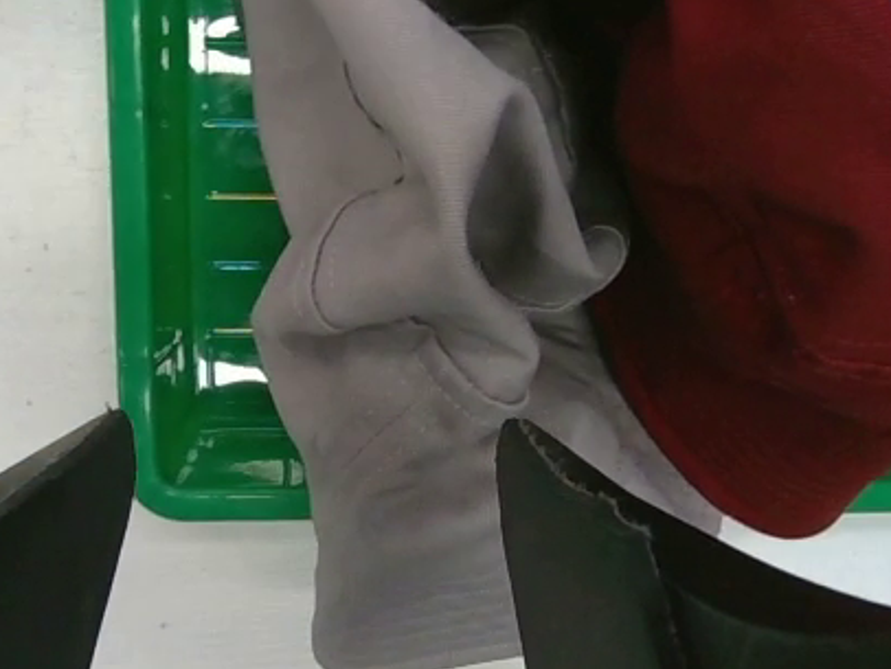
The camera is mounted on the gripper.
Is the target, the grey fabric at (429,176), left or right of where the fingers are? right
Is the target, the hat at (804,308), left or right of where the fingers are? right
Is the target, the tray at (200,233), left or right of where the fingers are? left
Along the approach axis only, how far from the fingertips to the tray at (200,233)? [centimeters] 14.1
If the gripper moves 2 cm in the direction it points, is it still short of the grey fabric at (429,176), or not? Yes.
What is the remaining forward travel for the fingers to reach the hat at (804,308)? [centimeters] 2.2
